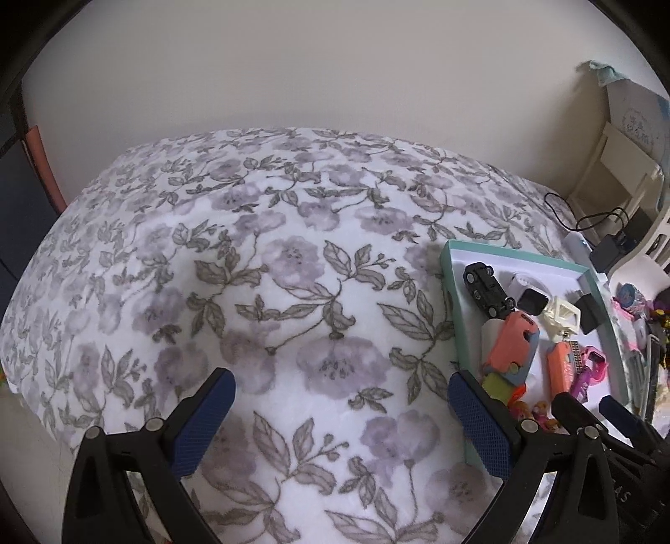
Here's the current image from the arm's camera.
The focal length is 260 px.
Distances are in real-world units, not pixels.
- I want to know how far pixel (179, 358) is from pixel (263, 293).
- About 106 millimeters.
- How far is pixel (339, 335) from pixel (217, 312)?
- About 121 millimeters.
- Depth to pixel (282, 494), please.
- About 149 millimeters.
